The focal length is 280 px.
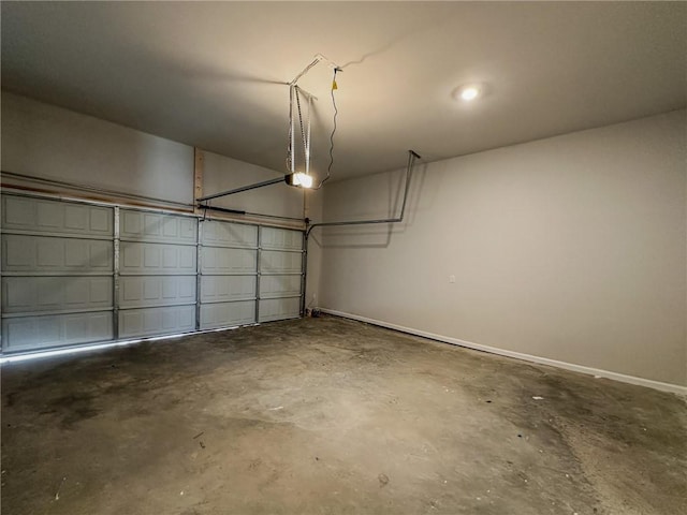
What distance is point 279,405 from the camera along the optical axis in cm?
248

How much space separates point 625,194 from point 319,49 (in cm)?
377

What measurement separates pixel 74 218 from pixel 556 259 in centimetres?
640

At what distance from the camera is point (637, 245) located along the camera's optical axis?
10.4ft

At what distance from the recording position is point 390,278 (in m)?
5.44

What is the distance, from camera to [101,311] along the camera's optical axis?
3.87 metres

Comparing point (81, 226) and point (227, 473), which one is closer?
point (227, 473)

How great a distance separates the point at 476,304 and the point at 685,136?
291cm

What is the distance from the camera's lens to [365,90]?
113 inches

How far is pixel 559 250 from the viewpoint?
3.63m

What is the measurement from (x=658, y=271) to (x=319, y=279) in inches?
218

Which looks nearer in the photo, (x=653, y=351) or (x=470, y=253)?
(x=653, y=351)

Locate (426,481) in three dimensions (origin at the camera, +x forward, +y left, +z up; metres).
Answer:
(1.67, -0.50, -1.36)

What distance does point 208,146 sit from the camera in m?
4.59

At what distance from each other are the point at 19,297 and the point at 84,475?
306 centimetres

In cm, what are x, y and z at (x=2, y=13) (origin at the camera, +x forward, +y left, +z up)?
(205, 253, 182)

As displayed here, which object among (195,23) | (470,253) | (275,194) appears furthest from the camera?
(275,194)

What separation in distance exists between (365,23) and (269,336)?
431 centimetres

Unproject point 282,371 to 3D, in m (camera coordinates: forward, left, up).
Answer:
(3.21, 0.71, -1.33)

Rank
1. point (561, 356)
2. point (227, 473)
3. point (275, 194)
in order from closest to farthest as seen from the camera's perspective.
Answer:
point (227, 473) < point (561, 356) < point (275, 194)

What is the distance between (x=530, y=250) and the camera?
3.85 meters

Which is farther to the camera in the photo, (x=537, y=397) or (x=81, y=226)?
(x=81, y=226)

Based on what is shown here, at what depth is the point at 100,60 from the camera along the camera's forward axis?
255 centimetres
